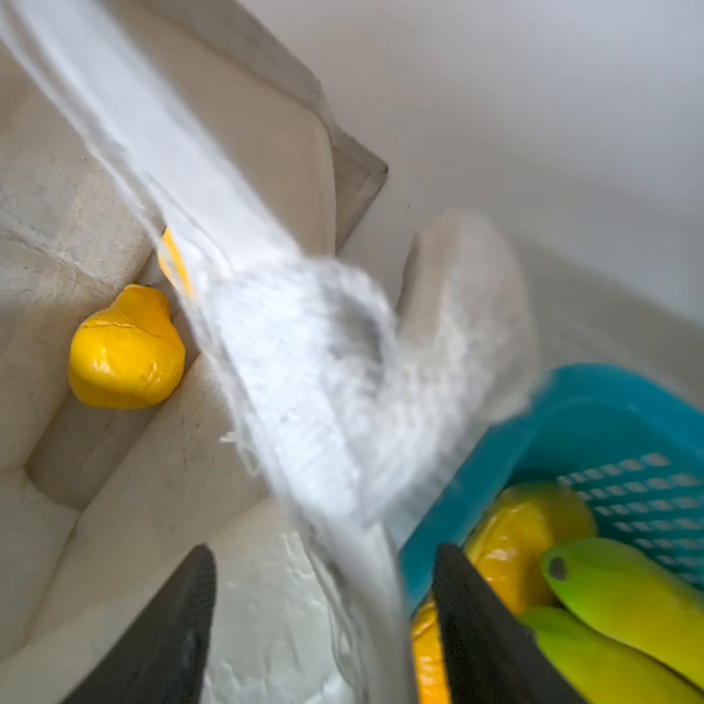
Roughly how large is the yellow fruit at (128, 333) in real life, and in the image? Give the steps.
Physical size ~ 8.3 cm
Endpoints: (122, 408), (133, 284)
Size in the image = sqrt((133 - 122)**2 + (408 - 284)**2) = 124 px
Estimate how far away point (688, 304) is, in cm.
23.9
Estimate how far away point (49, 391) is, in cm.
27.5
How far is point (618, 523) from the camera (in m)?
0.198
